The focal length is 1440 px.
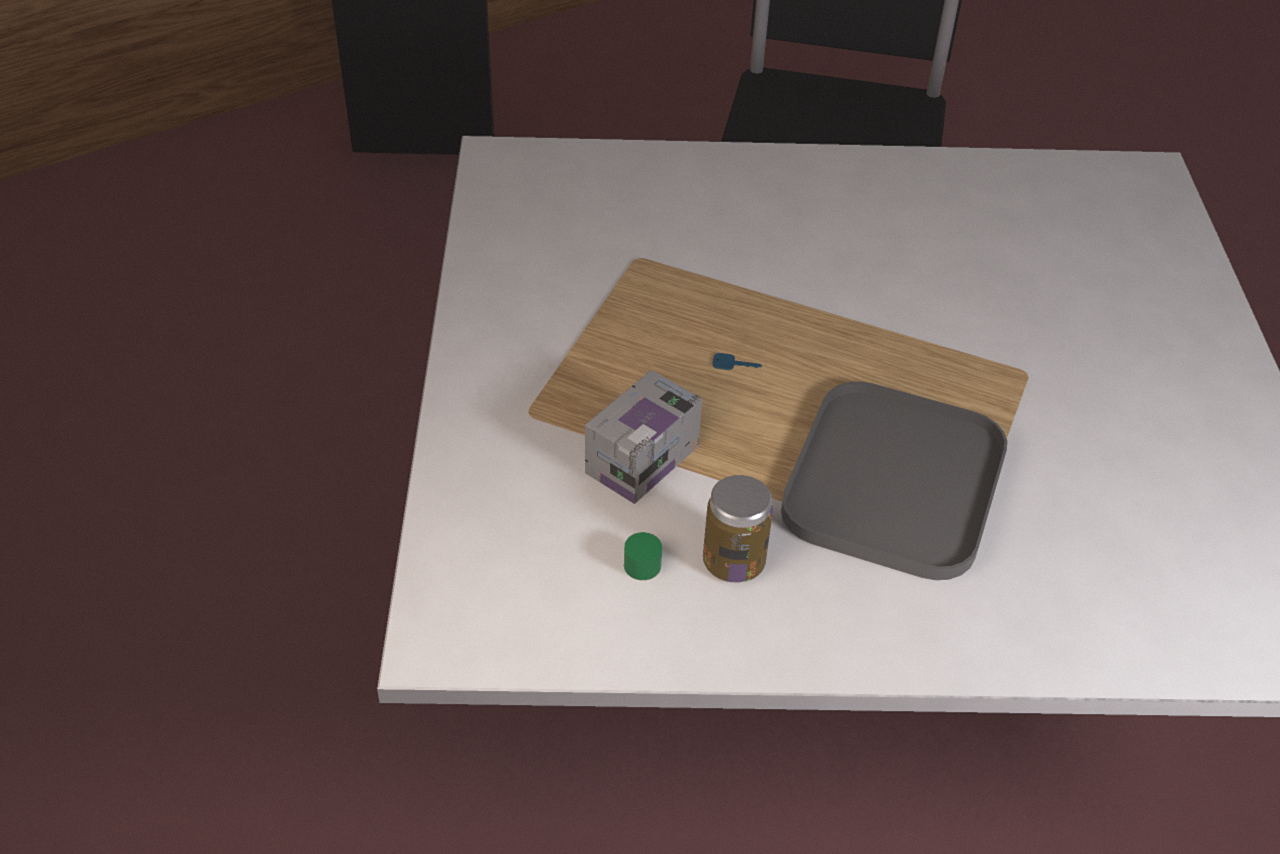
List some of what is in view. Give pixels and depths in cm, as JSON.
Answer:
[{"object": "jar", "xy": [737, 528], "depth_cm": 144.9}, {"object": "box", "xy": [642, 436], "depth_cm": 154.6}]

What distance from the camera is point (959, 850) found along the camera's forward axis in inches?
91.49

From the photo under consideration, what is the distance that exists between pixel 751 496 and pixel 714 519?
0.044m

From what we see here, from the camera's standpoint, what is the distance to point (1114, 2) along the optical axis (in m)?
4.278

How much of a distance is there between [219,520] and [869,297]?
58.39 inches

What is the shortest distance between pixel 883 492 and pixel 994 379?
0.812ft

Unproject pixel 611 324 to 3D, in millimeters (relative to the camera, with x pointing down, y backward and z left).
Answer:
(-128, -1791, 36)

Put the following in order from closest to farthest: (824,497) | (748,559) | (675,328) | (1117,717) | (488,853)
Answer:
1. (748,559)
2. (824,497)
3. (675,328)
4. (488,853)
5. (1117,717)

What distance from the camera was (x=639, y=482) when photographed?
1.564m

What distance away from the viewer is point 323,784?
237.7 cm

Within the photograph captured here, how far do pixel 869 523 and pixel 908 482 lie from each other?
0.080 metres

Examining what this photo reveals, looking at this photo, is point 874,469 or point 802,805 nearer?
point 874,469

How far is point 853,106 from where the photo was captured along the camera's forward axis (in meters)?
3.012

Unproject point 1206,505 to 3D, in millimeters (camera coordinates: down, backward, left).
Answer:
(88, -1607, -633)

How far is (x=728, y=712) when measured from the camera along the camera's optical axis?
2.496 m

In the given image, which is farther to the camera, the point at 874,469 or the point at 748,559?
the point at 874,469

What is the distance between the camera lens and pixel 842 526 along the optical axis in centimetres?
156.4

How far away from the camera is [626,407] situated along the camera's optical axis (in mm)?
1577
